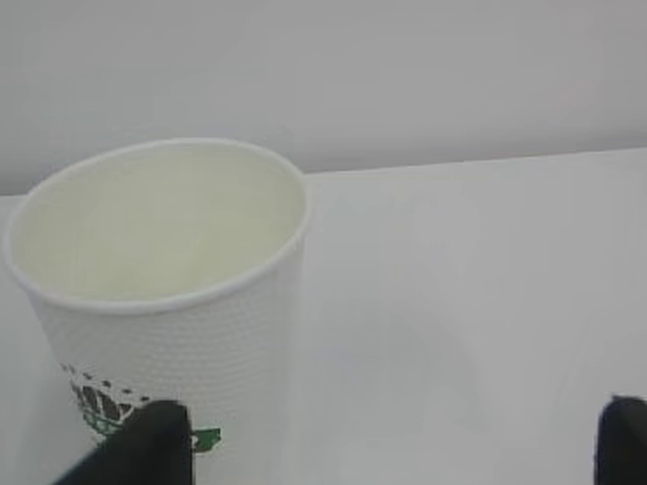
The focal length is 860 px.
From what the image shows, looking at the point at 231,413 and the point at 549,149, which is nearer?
the point at 231,413

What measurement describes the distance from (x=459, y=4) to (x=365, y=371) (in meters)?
0.223

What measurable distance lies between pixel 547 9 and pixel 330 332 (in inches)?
9.06

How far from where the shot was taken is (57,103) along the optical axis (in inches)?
19.01

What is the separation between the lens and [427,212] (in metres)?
0.463

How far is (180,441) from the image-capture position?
0.112 metres

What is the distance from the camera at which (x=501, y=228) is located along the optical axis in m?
0.447

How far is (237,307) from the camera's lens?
233 mm

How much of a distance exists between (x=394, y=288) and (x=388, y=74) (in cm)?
14.5

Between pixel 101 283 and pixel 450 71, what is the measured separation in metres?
0.278

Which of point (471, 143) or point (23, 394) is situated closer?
point (23, 394)

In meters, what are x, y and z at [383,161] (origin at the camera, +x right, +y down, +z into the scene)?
(0.037, -0.050, 0.528)

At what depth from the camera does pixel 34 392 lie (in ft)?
1.173

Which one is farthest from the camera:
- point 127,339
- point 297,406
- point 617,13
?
point 617,13

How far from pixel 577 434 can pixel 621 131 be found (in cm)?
26.9

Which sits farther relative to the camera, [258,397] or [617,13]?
[617,13]

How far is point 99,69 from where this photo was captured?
47.3 cm

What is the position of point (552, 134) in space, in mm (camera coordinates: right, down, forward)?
(142, -67, 530)

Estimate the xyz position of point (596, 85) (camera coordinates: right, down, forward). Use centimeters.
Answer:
(16.4, -9.4, 51.2)

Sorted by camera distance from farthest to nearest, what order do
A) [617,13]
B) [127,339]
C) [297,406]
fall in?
[617,13], [297,406], [127,339]

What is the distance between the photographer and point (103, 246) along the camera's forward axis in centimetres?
28.6

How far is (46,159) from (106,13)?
3.80 inches

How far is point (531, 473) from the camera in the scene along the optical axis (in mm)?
310
